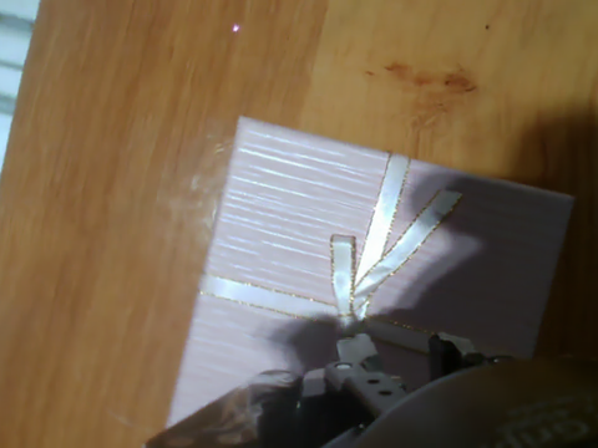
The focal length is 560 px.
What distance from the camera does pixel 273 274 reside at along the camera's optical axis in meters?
0.249

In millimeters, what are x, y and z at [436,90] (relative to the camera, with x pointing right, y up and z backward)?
(78, 76, -319)

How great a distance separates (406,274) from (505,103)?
0.133 meters

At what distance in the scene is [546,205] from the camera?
0.242 meters

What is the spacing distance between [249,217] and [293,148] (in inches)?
1.41

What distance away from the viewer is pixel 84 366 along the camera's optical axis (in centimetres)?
33.3

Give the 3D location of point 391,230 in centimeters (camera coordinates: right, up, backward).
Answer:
(4.1, -0.3, -24.5)

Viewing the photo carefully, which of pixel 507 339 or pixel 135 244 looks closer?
pixel 507 339

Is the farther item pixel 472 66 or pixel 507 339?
pixel 472 66

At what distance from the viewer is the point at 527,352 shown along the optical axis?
243mm

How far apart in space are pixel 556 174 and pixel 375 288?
14.3 cm

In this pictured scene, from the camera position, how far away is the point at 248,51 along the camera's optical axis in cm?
32.5

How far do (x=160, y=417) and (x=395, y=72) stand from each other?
241 mm

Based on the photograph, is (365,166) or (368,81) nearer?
(365,166)

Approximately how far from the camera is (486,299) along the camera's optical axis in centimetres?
24.4

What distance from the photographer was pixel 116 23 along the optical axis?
329 mm

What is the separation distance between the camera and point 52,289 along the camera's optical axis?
0.334 metres

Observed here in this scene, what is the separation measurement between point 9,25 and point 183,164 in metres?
0.132

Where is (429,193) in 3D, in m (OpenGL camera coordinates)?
(0.057, 0.013, -0.244)

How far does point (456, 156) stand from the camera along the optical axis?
319 millimetres

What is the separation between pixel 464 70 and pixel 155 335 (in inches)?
9.18
